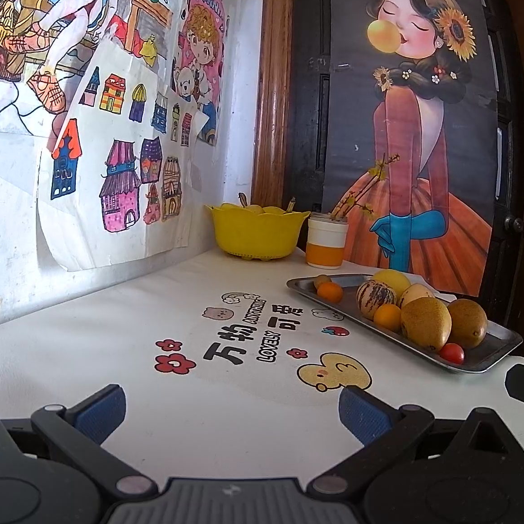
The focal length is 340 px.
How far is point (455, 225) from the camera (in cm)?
85.5
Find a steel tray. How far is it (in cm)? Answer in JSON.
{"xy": [500, 343], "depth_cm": 29.9}
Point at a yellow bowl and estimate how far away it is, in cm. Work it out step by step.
Location: (256, 232)
Opposite edges: (215, 230), (298, 235)
Size in pixels = sqrt((298 - 215)**2 + (235 - 230)**2) = 83 px
Actual size ~ 16.1 cm
Distance = focal length * actual size / size in pixels = 340 * 16.1 / 83 = 66.0 cm
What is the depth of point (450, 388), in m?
0.226
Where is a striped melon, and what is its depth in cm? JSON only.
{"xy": [377, 300], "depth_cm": 34.3}
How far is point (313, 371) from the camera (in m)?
0.250
